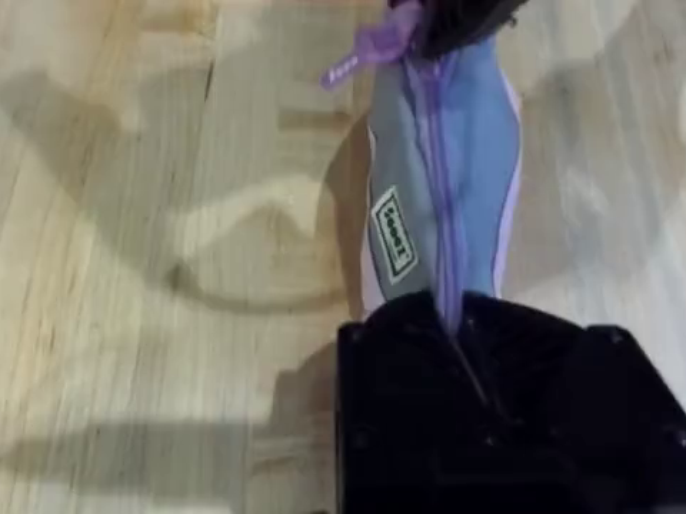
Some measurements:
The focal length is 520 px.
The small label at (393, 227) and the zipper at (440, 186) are 2.6 centimetres apart.
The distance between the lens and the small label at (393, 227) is 21.3 centimetres.
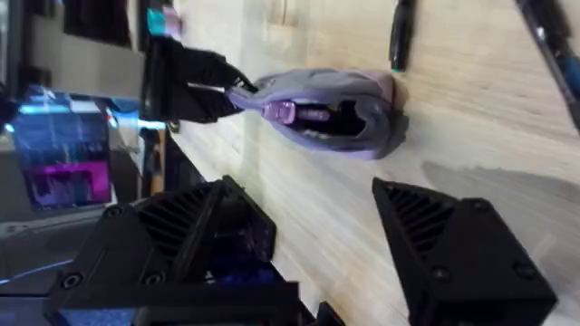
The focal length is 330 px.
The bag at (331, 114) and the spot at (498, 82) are 12.3 centimetres apart.
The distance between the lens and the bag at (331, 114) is 28.1 centimetres.
